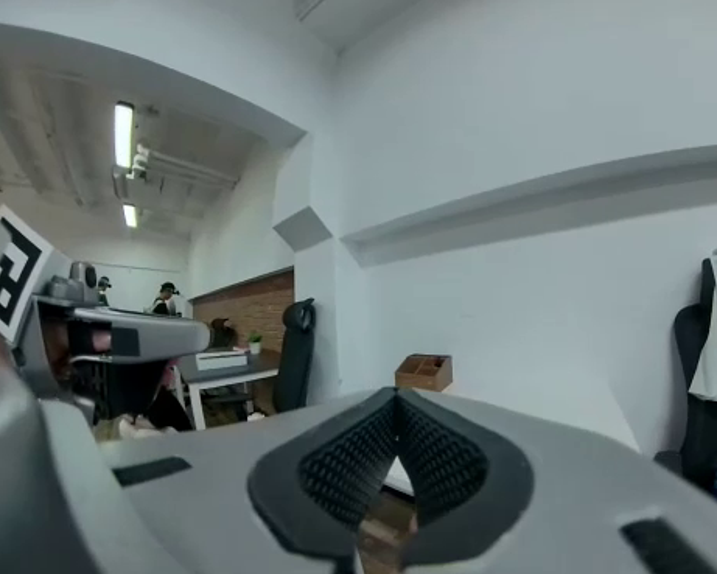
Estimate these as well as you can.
Check which of the surface at 481,98 and the surface at 381,229 is farther from the camera.
Answer: The surface at 381,229 sits farther back.
Check which of the surface at 506,206 and the surface at 552,310 is farther from the camera.
Answer: The surface at 506,206 sits farther back.
Check which of the surface at 196,199 and the surface at 218,260 is farther from the camera.
Answer: The surface at 196,199 sits farther back.
Checking: how far is the surface at 288,329 from my camera right now? No need to be exact.
Answer: The surface at 288,329 sits about 128 centimetres away.
how far is it the surface at 288,329 to the surface at 481,98
No need to be exact.
Answer: About 143 centimetres apart.
